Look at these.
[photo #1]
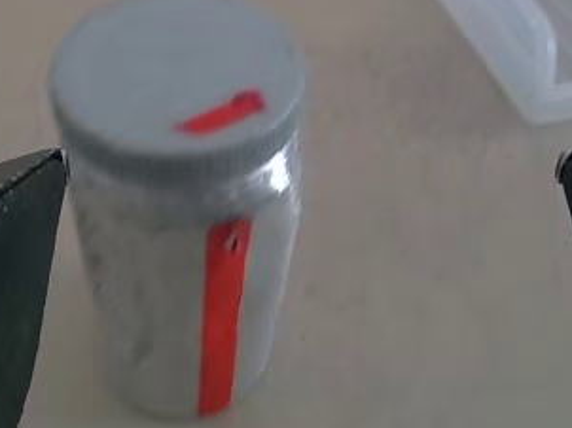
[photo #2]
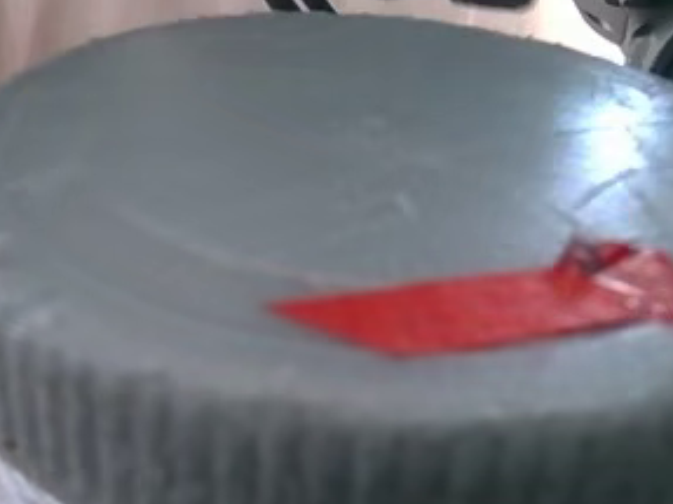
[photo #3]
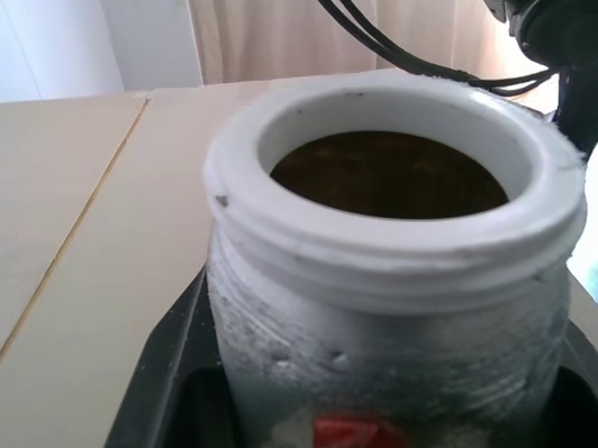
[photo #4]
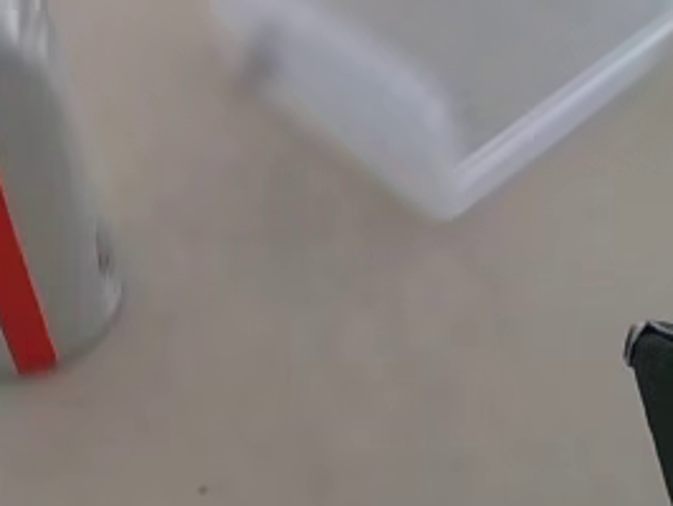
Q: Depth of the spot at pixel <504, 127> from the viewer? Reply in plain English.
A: Maybe 0.264 m.
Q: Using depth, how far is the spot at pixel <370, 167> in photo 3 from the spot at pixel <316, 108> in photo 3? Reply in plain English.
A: approx 0.014 m
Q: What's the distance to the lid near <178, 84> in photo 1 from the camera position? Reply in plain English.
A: 0.132 m.
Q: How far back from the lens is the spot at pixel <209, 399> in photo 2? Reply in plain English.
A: The spot at pixel <209, 399> in photo 2 sits about 0.049 m away.
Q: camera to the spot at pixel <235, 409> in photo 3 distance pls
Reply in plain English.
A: 0.065 m from the camera.
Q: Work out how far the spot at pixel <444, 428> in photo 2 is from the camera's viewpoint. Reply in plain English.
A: Approximately 0.049 m.
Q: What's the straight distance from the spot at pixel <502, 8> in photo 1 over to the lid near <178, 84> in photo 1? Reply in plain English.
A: Straight line: 0.182 m.
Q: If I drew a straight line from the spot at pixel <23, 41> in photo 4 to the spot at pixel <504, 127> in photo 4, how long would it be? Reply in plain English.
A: My estimate is 0.136 m.
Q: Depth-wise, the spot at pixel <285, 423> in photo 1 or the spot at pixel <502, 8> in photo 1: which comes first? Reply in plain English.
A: The spot at pixel <285, 423> in photo 1 is nearer the lens.
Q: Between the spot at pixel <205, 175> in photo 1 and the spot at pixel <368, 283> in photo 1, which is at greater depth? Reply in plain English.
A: The spot at pixel <368, 283> in photo 1, I'd say.
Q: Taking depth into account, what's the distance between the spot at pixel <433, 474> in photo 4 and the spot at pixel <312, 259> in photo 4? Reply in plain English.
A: 0.061 m or so.
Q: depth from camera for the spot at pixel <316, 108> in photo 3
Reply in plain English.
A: Roughly 0.062 m.
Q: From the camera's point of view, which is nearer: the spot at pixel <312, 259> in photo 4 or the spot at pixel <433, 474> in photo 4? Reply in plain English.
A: It's the spot at pixel <433, 474> in photo 4.
